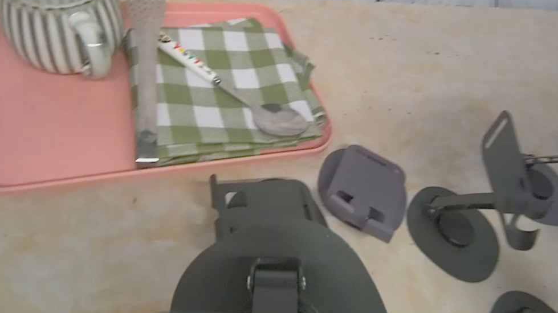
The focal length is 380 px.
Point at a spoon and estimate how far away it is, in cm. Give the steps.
Pixel: (277, 120)
Opposite edges: (176, 60), (301, 133)
Apparent span = √((301 - 176)² + (133 - 60)²) = 145 px
True span ≈ 13.7 cm
Depth = focal length · true span / apparent span = 380 · 13.7 / 145 = 35.9 cm
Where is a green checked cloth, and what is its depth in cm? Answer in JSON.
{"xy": [205, 124], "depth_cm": 33.1}
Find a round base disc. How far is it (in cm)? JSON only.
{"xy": [467, 262], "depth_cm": 32.0}
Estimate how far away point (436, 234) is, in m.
0.332
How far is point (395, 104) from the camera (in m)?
0.427
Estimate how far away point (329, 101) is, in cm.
40.9
